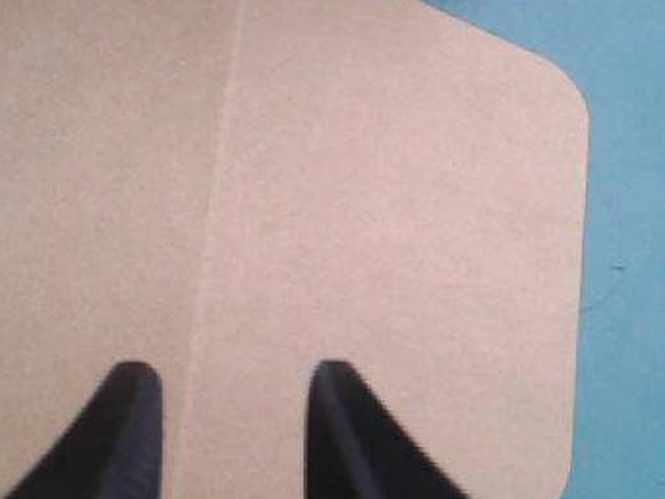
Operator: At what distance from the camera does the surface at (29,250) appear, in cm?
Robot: Approximately 24.1 cm.
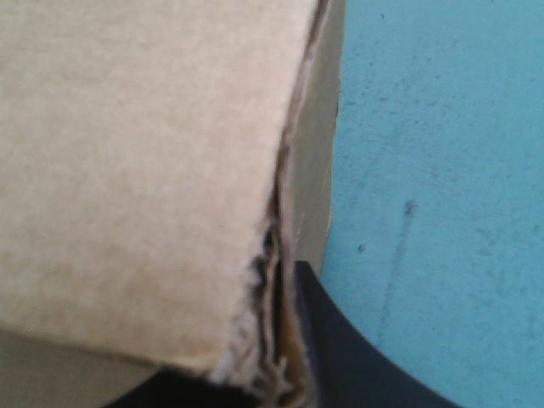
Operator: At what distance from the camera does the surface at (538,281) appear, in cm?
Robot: Approximately 22.5 cm.
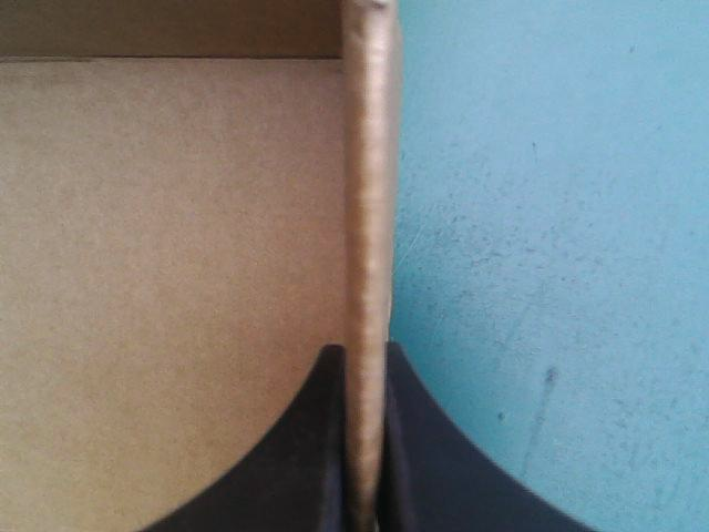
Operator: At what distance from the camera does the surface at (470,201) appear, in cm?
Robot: Approximately 35.8 cm.
